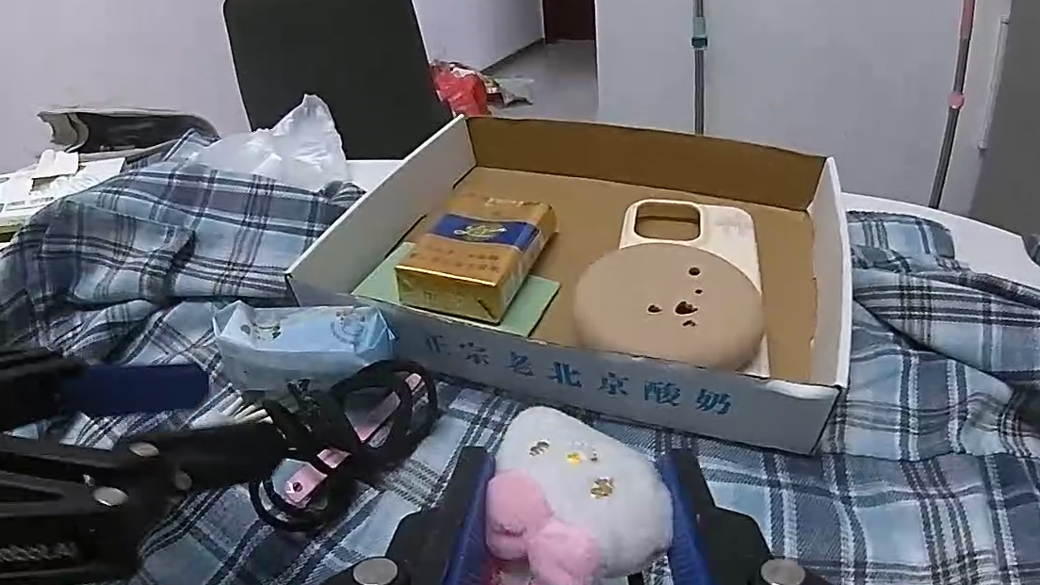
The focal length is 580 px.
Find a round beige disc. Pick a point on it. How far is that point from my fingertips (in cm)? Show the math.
Where the fingertips would meet: at (573, 474), depth: about 12.9 cm
Round beige disc: at (653, 300), depth: about 23.6 cm
Ahead = object depth - fingertip depth = 23.6 - 12.9 = 10.7 cm
Right of the fingertips: about 3.4 cm
Down from the fingertips: about -4.3 cm
Total distance = sqrt(ahead^2 + right^2 + down^2) = sqrt(10.7^2 + 3.4^2 + (-4.3)^2) = 12.0 cm
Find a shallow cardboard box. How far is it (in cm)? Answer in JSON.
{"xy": [590, 171], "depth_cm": 36.1}
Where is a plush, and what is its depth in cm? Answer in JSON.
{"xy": [579, 508], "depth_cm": 10.2}
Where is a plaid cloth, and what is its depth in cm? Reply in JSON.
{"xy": [1014, 457], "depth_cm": 18.7}
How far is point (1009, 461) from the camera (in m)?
0.186
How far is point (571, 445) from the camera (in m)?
0.113
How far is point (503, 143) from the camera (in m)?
0.370
